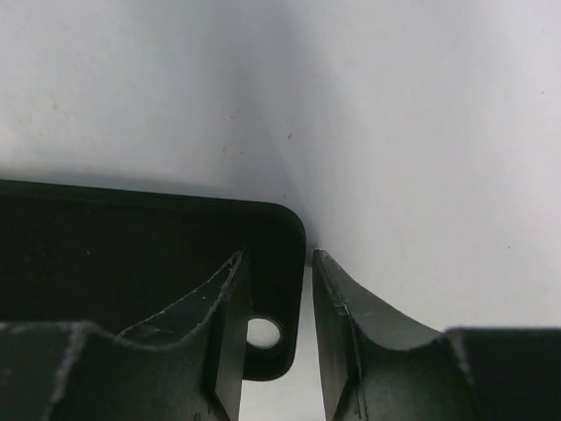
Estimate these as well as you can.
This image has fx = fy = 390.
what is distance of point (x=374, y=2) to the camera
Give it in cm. ~12 cm.
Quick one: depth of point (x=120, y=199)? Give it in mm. ~147 mm.
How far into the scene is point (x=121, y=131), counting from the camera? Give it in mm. ~145 mm.
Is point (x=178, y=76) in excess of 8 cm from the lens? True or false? True.
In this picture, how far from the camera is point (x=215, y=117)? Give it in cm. ~14 cm.
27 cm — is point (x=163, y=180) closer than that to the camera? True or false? True.
